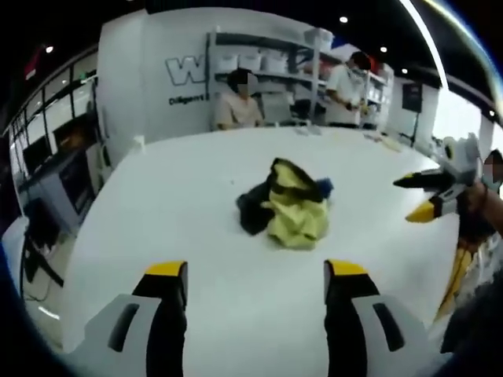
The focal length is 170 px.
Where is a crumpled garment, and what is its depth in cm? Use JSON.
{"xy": [291, 208], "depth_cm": 32.5}
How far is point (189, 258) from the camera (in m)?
0.266
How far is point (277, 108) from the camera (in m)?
2.048
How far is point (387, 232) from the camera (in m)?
0.304
